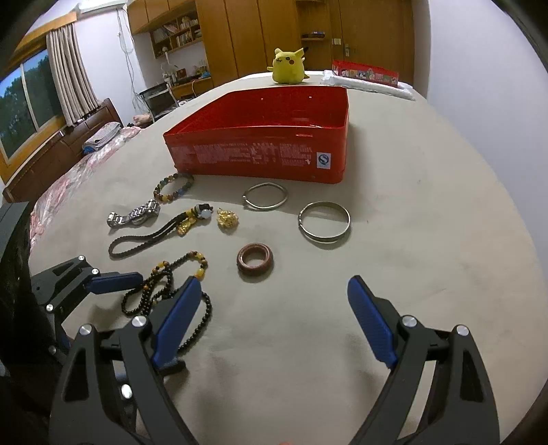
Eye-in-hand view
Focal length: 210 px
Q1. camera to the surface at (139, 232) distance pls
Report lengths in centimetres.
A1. 21.6 centimetres

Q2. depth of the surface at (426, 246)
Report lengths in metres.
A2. 0.157 metres

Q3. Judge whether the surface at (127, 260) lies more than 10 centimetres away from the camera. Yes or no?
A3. yes

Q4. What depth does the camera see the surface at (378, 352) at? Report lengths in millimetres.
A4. 67 millimetres

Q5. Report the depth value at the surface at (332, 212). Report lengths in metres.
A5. 0.201 metres

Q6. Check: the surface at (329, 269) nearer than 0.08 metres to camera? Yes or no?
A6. no

